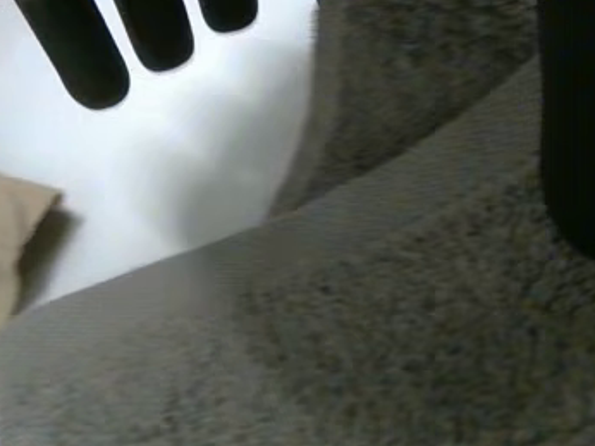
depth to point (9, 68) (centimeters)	37.6
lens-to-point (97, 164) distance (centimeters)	23.9
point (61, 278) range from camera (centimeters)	21.1
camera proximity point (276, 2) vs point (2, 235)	point (2, 235)
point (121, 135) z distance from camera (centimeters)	24.1
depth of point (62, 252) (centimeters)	21.8
